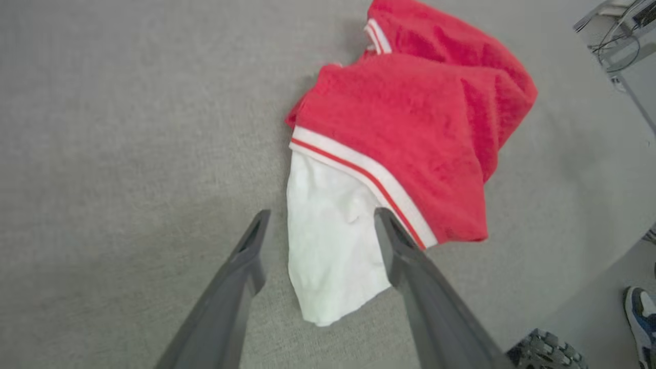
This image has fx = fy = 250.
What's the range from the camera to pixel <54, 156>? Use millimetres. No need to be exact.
about 166 mm
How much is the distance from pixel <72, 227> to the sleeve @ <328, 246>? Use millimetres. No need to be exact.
about 166 mm
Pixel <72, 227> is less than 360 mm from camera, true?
yes
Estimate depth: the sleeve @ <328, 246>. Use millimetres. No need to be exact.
about 166 mm
